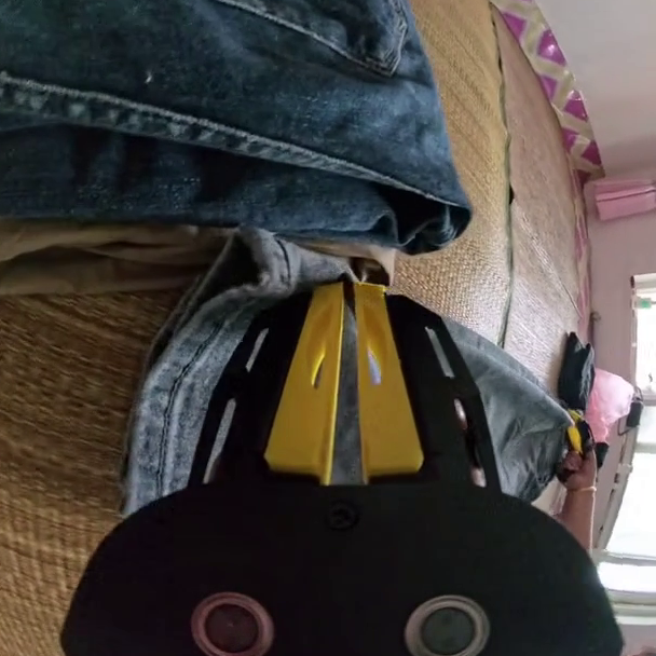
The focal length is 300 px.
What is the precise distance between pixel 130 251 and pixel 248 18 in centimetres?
11.9

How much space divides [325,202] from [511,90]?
885 mm

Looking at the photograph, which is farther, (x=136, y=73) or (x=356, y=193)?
(x=356, y=193)

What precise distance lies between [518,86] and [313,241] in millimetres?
1019

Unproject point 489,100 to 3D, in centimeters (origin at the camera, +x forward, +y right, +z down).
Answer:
(43.5, 31.9, -44.1)

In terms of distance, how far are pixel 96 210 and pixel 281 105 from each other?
3.40 inches

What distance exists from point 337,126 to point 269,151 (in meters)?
0.031

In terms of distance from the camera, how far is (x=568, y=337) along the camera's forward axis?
82.7 centimetres

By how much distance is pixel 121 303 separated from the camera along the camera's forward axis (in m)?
0.140

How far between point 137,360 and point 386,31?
0.242 m

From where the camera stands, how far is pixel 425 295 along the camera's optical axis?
0.293 m

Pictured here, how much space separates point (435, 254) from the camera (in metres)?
0.303

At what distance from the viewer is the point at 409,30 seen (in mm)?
147

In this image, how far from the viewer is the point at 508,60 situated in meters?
0.606

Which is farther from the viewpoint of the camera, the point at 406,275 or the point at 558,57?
the point at 558,57

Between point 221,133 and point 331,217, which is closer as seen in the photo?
point 221,133

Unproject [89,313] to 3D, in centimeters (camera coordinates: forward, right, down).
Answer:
(13.0, -12.3, -0.3)

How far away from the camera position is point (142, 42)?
0.060 metres

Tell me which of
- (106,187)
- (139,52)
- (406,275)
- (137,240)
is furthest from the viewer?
(406,275)

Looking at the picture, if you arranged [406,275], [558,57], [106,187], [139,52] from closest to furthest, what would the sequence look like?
[139,52], [106,187], [406,275], [558,57]

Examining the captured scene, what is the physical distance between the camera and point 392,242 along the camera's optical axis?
0.190 metres

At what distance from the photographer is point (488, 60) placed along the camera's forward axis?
0.468 m

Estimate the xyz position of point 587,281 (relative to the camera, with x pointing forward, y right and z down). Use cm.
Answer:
(126.3, 140.8, -20.2)
